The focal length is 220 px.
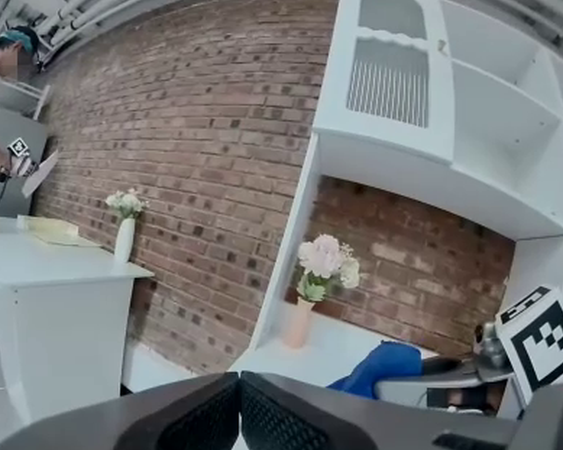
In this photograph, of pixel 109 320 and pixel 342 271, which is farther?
pixel 109 320

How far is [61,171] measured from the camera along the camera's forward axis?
1101 millimetres

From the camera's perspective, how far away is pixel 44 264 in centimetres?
46.4

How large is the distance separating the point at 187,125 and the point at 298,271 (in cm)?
79.8

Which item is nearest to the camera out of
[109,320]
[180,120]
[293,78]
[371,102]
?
[371,102]

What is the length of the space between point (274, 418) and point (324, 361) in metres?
0.524

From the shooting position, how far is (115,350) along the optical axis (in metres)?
0.649

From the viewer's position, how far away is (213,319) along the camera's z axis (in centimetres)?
77.0

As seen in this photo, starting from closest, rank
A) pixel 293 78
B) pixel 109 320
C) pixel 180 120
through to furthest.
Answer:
pixel 109 320 → pixel 293 78 → pixel 180 120

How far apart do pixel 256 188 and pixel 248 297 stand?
15.85 inches

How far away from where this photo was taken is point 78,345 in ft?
1.593

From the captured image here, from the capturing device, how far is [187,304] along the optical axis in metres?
0.794

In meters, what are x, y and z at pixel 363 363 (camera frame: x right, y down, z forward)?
(0.095, 0.144, 0.206)

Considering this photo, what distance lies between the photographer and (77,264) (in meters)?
0.587

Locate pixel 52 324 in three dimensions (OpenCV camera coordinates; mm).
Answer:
(-682, 279, 396)

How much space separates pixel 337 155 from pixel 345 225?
25.9 centimetres

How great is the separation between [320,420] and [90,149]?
163.9 centimetres

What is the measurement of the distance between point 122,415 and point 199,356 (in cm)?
89.7

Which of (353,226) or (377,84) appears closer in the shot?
(377,84)

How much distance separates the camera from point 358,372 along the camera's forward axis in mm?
201

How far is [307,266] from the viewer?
46.6 cm

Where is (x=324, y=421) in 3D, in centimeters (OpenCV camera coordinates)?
(1.8, 6.4, 5.6)

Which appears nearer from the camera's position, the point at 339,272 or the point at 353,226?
the point at 339,272
